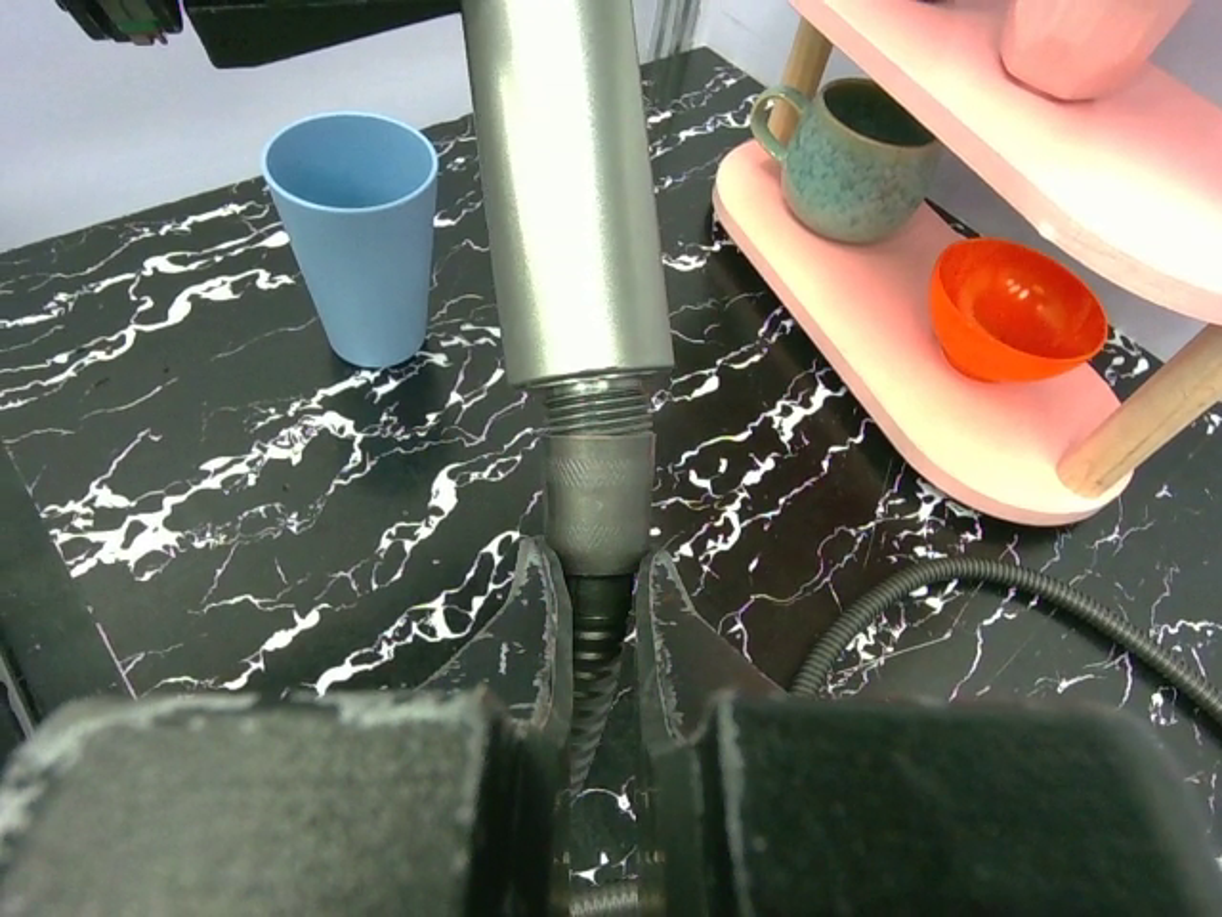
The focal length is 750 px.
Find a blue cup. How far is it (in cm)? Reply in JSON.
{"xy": [363, 230], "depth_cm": 37.1}
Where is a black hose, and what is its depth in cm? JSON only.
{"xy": [959, 570], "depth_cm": 43.3}
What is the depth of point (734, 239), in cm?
58.5
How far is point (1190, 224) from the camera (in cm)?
33.8
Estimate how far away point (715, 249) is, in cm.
58.9
